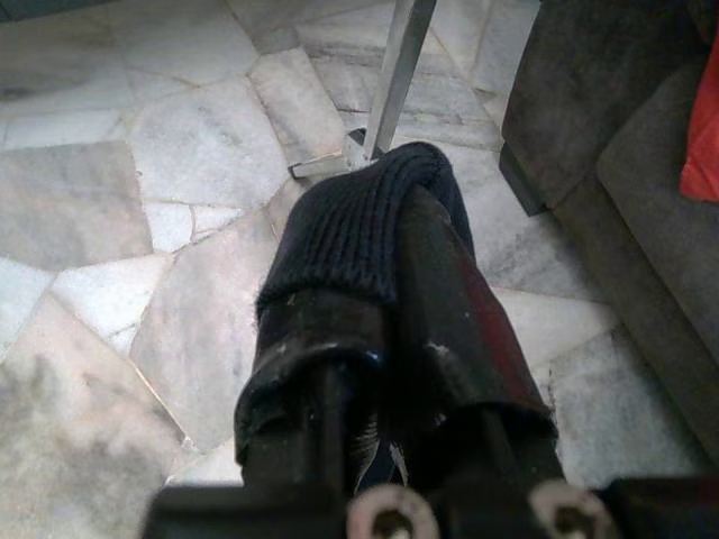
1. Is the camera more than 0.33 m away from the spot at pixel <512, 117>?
Yes.
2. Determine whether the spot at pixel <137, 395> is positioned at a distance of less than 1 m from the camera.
Yes.
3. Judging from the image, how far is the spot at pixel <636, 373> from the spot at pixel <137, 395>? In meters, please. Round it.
Roughly 0.76 m.
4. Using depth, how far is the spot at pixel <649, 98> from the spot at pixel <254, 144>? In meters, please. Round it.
Roughly 0.61 m.
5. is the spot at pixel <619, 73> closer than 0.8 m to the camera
Yes.
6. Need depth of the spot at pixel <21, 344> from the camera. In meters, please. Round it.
Roughly 0.69 m.
